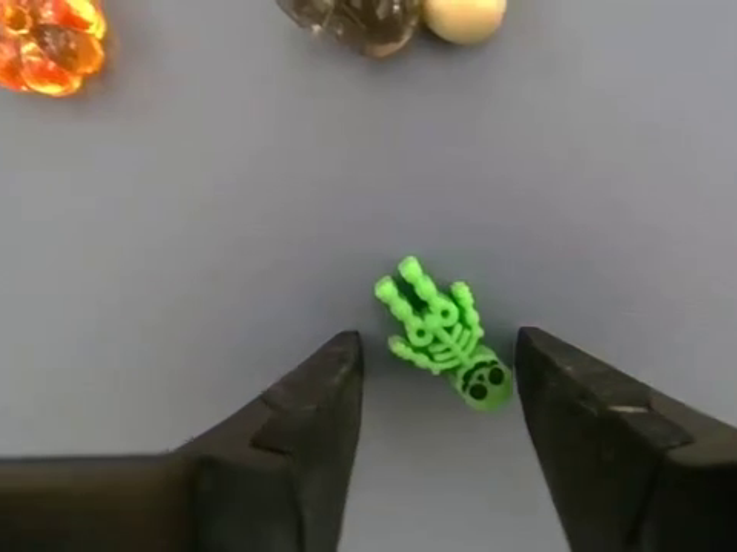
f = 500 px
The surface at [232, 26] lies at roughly 9.5 centimetres from the camera.
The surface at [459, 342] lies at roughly 9.6 centimetres from the camera.
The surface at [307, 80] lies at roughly 9.6 centimetres from the camera.
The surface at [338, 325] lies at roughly 10.4 centimetres from the camera.
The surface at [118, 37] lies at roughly 9.5 centimetres from the camera.
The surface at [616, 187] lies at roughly 10.0 centimetres from the camera.
